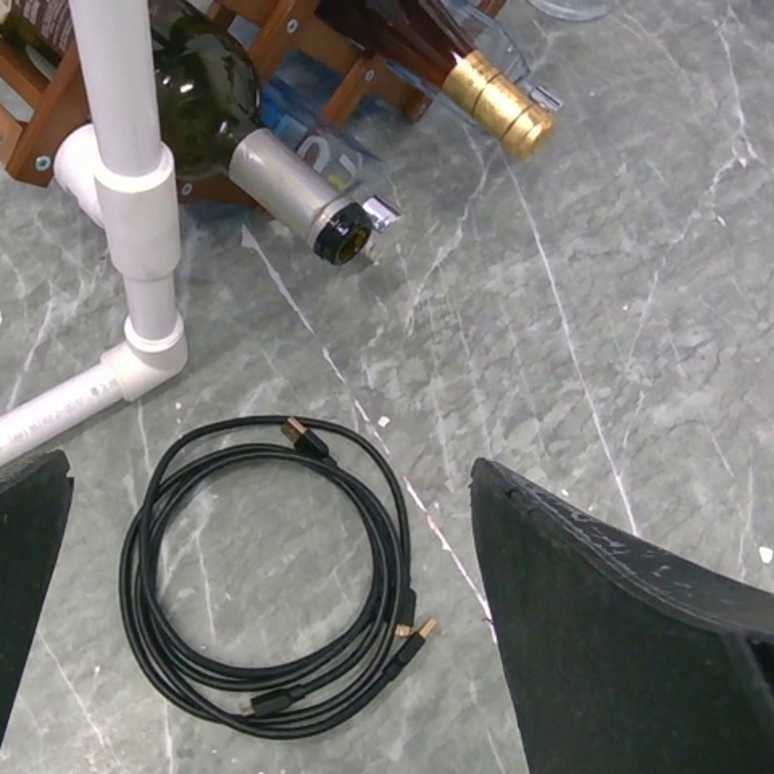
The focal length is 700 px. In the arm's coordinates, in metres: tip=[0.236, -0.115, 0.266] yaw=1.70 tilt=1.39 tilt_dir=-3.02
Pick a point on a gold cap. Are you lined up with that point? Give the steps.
Gold cap: at (481, 89)
Spot straight below the gripper: (247, 653)
Gap right in the picture ≈ 0.115 m
Gap up in the picture ≈ 0.281 m
Picture right, in the arm's axes = (cos(yaw), sin(yaw)) = (cos(1.70), sin(1.70)) = (-0.129, 0.992)
Picture up, in the arm's axes = (-sin(yaw), cos(yaw)) = (-0.992, -0.129)
Move = gap right × picture right + gap up × picture up = 0.115 × (-0.129, 0.992) + 0.281 × (-0.992, -0.129) = (-0.294, 0.078) m
New position = tip + move = (0.236, -0.115) + (-0.294, 0.078) = (-0.058, -0.037) m
Distance to move = √((-0.294)² + 0.078²) = 0.304 m
Lined up (within 0.02 m)? 0.304 ≥ 0.02, so no
